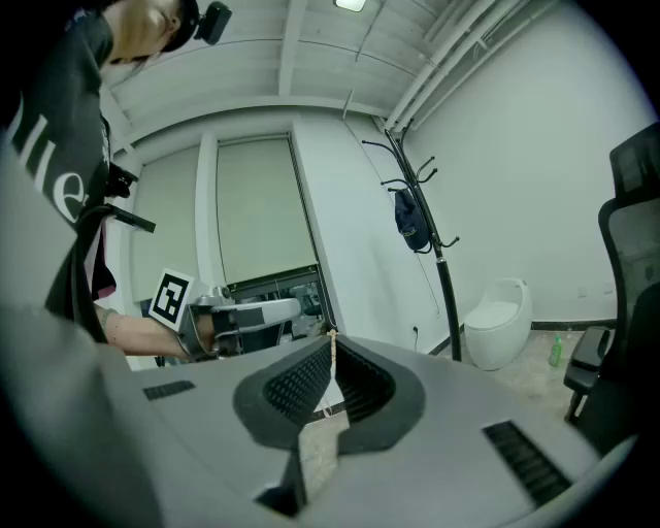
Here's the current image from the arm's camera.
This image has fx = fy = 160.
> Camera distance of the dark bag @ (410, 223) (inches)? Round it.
roughly 26 inches
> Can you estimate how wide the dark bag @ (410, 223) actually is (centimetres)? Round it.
roughly 12 centimetres
